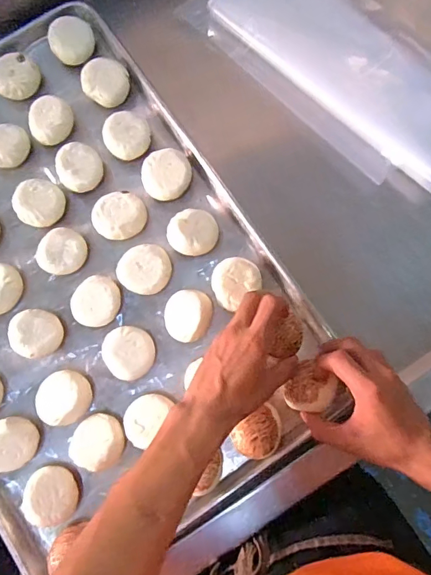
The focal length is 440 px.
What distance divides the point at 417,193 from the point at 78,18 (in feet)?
1.543

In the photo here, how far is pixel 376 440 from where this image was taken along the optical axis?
1.284 feet

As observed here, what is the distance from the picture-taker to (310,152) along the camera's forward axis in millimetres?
540

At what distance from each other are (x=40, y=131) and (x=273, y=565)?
0.533m

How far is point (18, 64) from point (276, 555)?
24.56 inches

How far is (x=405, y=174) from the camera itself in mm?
529

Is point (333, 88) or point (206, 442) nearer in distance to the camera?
point (206, 442)

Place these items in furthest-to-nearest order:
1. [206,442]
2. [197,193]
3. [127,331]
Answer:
1. [197,193]
2. [127,331]
3. [206,442]

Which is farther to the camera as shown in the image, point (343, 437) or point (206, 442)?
point (343, 437)

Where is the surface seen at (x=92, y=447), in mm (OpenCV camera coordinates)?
(-129, 168, 461)

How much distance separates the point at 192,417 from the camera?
37.8 cm

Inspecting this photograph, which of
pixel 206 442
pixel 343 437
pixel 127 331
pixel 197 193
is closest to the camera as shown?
pixel 206 442

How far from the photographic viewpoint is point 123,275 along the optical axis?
497mm

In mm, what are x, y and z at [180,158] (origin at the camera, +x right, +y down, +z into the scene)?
(-41, -151, 517)

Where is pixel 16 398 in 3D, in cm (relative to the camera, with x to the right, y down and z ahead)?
(-22.5, 12.6, 49.9)

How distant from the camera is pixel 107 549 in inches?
12.01

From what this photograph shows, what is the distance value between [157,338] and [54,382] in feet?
0.397

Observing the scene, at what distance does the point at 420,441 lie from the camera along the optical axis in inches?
15.06

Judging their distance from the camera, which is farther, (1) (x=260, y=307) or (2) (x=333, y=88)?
(2) (x=333, y=88)

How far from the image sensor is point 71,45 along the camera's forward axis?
54.9 centimetres

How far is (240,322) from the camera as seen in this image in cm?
41.9

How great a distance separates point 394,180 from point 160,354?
1.137ft

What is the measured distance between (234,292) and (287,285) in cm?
6.3
